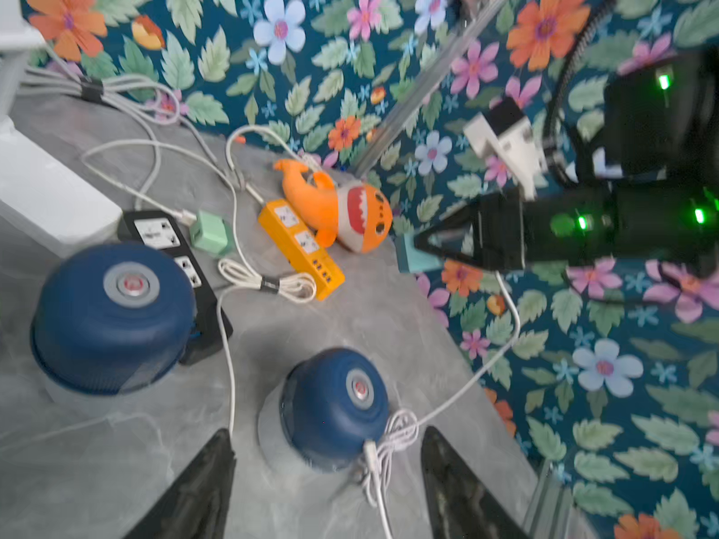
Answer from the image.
how far is pixel (663, 446) from pixel (337, 352) in real life
I need it in centimeters. Round it.
=> 60
Is pixel (485, 281) nearer to the camera than pixel (466, 422), or the other way round?
=> pixel (466, 422)
ok so pixel (337, 352) and pixel (663, 446), which one is further away from the camera in this shot
=> pixel (663, 446)
Does the gap between the lens and pixel (166, 291) exceed 7.8 cm? Reply YES or NO.
=> YES
